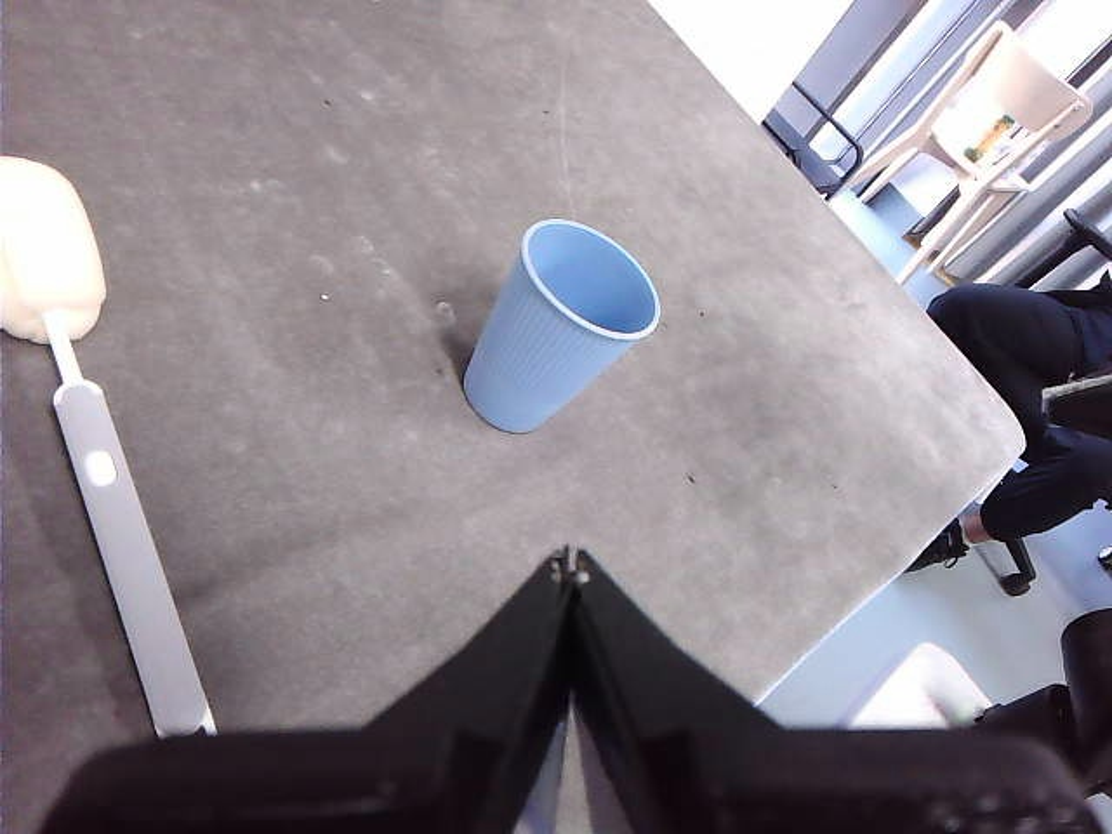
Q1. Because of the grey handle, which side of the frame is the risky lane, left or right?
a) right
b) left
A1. b

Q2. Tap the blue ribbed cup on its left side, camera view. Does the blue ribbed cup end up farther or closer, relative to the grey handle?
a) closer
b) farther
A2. b

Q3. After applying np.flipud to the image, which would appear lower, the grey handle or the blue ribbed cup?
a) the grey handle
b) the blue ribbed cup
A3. b

